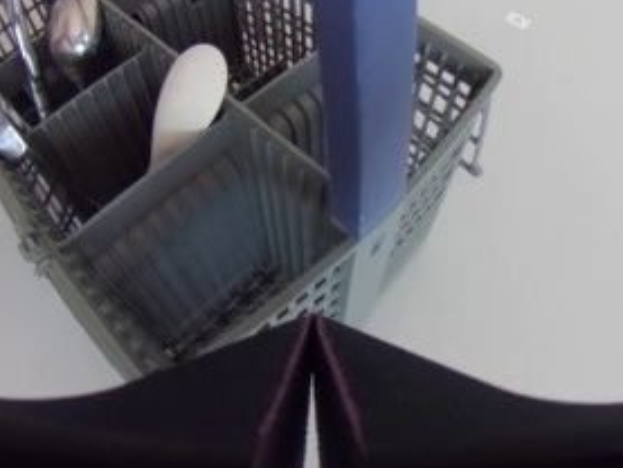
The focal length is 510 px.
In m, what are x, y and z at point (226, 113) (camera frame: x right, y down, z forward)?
(-0.027, -0.038, 0.158)

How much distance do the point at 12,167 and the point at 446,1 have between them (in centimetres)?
33.0

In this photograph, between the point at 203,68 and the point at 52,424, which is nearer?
the point at 52,424

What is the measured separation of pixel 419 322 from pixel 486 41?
216 mm

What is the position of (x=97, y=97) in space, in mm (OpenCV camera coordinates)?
(-79, -49, 172)

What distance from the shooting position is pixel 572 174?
0.921 feet

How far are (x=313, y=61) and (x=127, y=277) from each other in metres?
0.099

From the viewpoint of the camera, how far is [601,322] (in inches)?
9.34

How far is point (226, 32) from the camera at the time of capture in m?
0.253

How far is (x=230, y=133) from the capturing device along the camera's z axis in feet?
0.527

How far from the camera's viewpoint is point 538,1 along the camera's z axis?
14.23 inches

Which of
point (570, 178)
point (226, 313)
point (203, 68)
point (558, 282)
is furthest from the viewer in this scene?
point (570, 178)

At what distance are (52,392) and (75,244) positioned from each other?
0.130m

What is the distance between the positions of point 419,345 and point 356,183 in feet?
0.491

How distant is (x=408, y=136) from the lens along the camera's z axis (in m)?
0.108

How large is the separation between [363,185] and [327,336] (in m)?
0.038

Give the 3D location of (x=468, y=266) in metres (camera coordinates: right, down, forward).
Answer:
(0.081, 0.018, 0.255)

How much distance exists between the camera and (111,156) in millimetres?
193

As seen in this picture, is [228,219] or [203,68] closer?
[203,68]

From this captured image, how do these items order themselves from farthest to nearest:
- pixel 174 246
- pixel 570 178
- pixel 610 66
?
1. pixel 610 66
2. pixel 570 178
3. pixel 174 246

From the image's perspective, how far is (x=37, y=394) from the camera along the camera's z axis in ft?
0.738

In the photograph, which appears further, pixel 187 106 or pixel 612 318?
pixel 612 318

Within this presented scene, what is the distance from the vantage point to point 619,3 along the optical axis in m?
0.367
